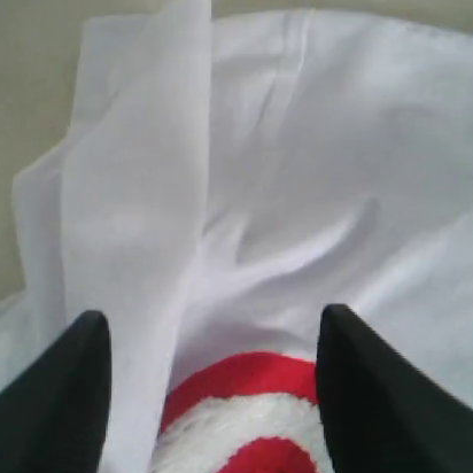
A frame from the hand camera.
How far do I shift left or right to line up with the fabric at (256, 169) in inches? right by 0.6
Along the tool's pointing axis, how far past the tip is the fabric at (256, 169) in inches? 3.3
